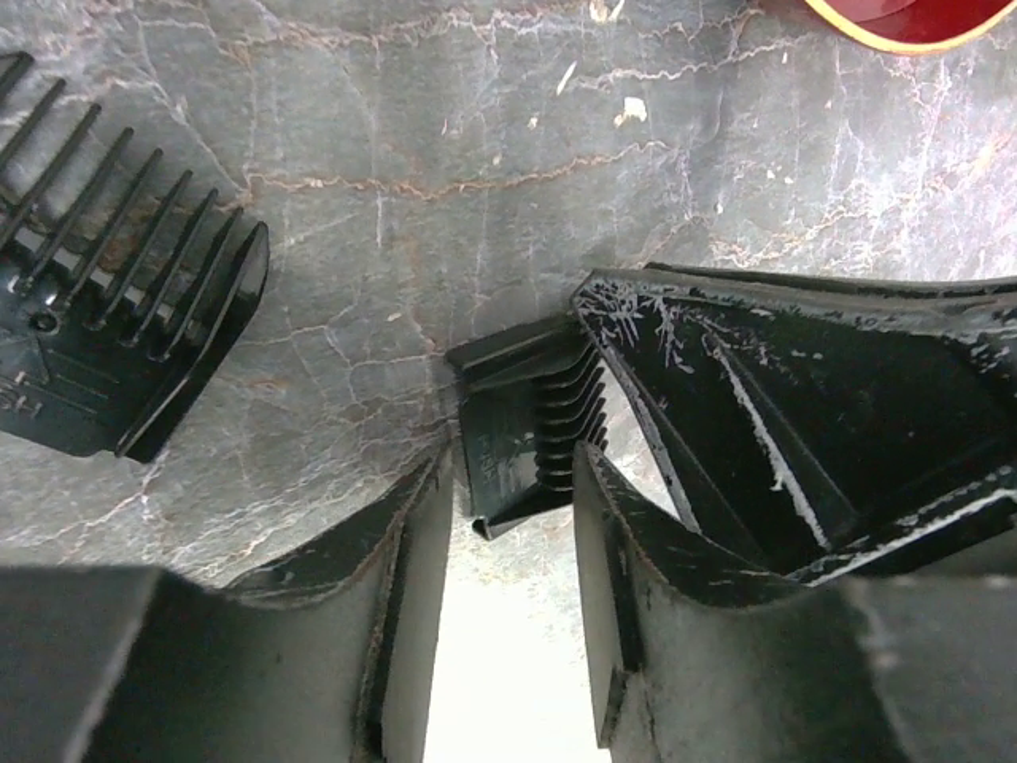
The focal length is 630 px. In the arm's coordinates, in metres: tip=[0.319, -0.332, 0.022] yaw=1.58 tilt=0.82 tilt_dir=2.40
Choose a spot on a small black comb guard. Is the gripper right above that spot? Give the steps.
Small black comb guard: pixel (533, 433)
Going straight down, the gripper lands at: (490, 450)
Error right in the picture ≈ 0.013 m
Error up in the picture ≈ 0.001 m
Picture right, in the arm's axes = (cos(yaw), sin(yaw)) = (cos(1.58), sin(1.58)) = (-0.009, 1.000)
Picture up, in the arm's axes = (-sin(yaw), cos(yaw)) = (-1.000, -0.009)
Move = error right * picture right + error up * picture up = 0.013 * (-0.009, 1.000) + 0.001 * (-1.000, -0.009) = (-0.001, 0.013) m
Goal = tip + move = (0.319, -0.332) + (-0.001, 0.013) = (0.318, -0.319) m
Distance to move = sqrt((-0.001)^2 + 0.013^2) = 0.013 m
Lined up (within 0.02 m)? 0.013 < 0.02, so yes
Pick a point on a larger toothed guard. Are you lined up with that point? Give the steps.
Larger toothed guard: pixel (119, 334)
Going straight down, the gripper lands at: (490, 450)
Error right in the picture ≈ -0.074 m
Error up in the picture ≈ 0.042 m
Picture right, in the arm's axes = (cos(yaw), sin(yaw)) = (cos(1.58), sin(1.58)) = (-0.009, 1.000)
Picture up, in the arm's axes = (-sin(yaw), cos(yaw)) = (-1.000, -0.009)
Move = error right * picture right + error up * picture up = -0.074 * (-0.009, 1.000) + 0.042 * (-1.000, -0.009) = (-0.041, -0.074) m
Goal = tip + move = (0.319, -0.332) + (-0.041, -0.074) = (0.278, -0.406) m
Distance to move = sqrt((-0.041)^2 + (-0.074)^2) = 0.085 m
Lined up (within 0.02 m)? 0.085 >= 0.02, so no
